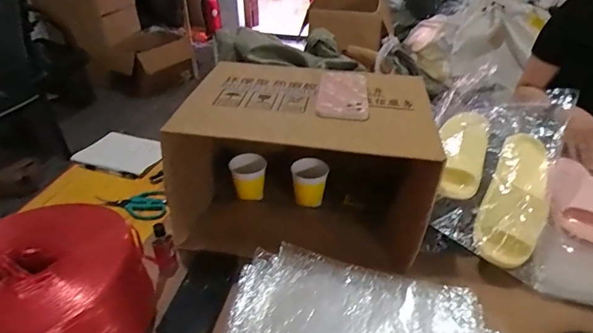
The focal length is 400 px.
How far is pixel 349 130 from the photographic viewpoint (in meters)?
0.595

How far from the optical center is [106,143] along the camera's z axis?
103.6 centimetres

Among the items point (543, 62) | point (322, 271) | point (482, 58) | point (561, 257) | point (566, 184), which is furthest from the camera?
point (482, 58)

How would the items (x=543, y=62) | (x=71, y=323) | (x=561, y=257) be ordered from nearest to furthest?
(x=71, y=323), (x=561, y=257), (x=543, y=62)

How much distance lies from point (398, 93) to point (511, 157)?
222 mm

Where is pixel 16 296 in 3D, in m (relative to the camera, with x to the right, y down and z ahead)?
(-0.339, 0.157, 0.485)

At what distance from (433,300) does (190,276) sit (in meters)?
0.380

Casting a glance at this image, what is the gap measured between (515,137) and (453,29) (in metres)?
2.039

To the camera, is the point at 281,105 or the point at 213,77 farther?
the point at 213,77

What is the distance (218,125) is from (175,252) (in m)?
0.230

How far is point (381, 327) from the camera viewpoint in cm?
56.5

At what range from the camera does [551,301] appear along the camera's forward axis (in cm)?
65.8

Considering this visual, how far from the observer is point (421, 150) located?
0.547 meters

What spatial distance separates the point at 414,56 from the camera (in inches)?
57.66

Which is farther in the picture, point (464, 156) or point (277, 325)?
point (464, 156)

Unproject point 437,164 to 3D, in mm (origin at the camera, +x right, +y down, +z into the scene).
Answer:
(198, -3, 557)

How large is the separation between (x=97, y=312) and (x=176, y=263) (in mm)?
202

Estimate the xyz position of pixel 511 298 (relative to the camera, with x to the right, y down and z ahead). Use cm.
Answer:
(35.3, 21.7, 65.2)

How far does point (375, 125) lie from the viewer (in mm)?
607

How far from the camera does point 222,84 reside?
0.714m

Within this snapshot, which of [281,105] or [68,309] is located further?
[281,105]

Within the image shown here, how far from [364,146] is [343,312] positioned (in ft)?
0.798

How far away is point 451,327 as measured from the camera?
559mm
